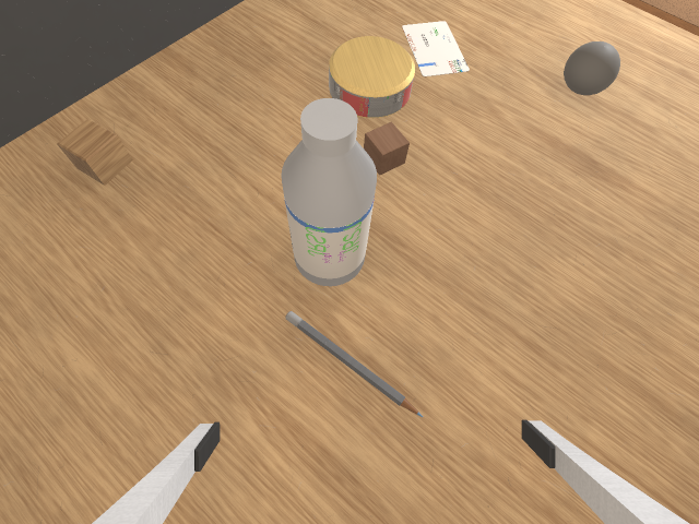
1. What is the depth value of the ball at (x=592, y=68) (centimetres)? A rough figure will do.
42 centimetres, roughly.
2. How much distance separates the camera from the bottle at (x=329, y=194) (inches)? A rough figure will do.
The camera is 10 inches from the bottle at (x=329, y=194).
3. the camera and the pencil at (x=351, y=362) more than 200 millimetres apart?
yes
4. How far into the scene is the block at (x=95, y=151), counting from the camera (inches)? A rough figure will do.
Depth: 14 inches.
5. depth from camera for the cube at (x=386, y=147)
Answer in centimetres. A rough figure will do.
I'd say 38 centimetres.
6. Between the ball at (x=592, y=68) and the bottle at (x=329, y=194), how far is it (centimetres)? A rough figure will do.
Roughly 34 centimetres.
